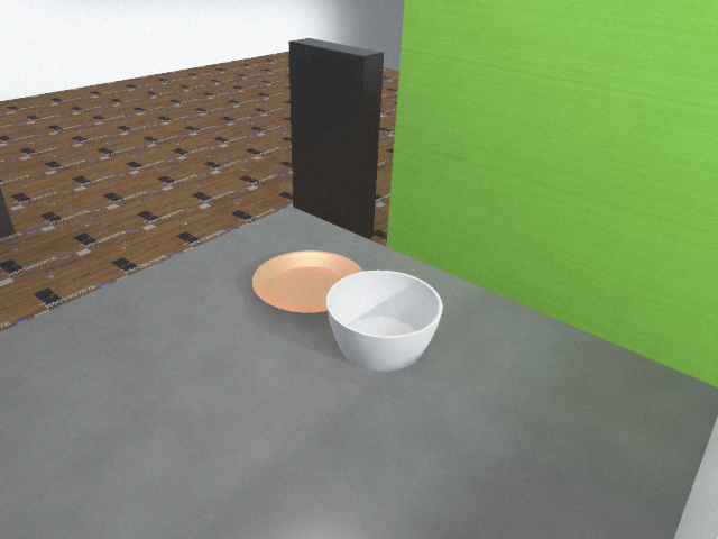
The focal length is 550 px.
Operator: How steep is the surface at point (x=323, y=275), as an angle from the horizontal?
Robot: About 0°.
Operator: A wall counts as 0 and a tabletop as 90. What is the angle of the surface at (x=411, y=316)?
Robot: About 19°.
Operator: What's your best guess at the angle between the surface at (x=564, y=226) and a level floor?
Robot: About 90°.
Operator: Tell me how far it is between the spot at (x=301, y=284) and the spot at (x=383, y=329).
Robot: About 151 mm.
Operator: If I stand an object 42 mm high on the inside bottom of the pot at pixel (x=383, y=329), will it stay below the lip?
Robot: Yes.
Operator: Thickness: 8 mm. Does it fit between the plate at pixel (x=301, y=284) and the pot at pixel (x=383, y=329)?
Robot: Yes.
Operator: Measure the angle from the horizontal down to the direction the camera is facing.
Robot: About 32°.
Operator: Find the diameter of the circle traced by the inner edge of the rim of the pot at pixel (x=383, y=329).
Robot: About 133 mm.
